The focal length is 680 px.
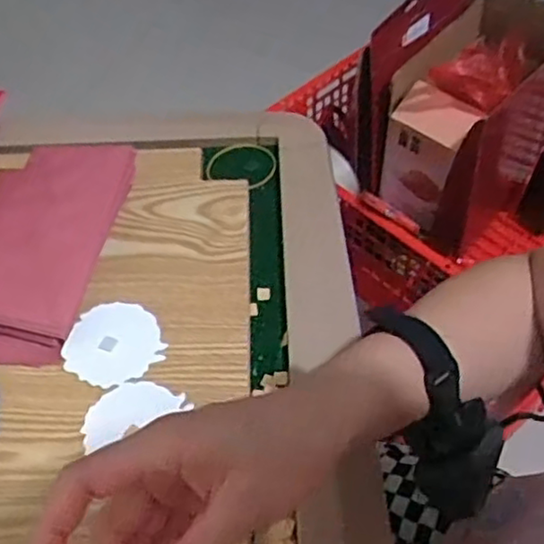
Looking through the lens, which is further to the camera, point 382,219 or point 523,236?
point 523,236

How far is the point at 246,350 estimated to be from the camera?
19.23 inches

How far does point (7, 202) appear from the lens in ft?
1.84

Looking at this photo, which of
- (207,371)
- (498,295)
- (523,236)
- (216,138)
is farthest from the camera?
(523,236)

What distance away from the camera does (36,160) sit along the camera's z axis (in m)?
0.59

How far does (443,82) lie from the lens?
0.71m

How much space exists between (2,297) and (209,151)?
0.23 meters

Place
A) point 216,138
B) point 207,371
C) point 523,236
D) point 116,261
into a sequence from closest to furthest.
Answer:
point 207,371, point 116,261, point 216,138, point 523,236

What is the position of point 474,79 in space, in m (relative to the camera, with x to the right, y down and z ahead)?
(0.207, -0.197, 0.685)

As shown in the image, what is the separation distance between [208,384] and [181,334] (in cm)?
4.6

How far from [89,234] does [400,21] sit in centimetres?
44.8

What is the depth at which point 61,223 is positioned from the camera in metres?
0.52

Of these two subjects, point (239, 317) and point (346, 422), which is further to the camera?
point (239, 317)

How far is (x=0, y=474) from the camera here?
1.458 ft

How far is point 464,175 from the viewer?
0.74m

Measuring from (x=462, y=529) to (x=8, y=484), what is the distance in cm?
32.6

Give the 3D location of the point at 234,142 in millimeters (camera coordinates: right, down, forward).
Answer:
(-35, -119, 623)

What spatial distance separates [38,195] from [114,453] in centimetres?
32.6

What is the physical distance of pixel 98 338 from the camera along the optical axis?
0.49 metres

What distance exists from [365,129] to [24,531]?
56.1 centimetres

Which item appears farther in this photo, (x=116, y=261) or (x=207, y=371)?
(x=116, y=261)

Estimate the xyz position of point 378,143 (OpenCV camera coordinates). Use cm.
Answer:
(12.8, -15.4, 81.1)

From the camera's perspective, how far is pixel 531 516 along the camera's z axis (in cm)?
43.8
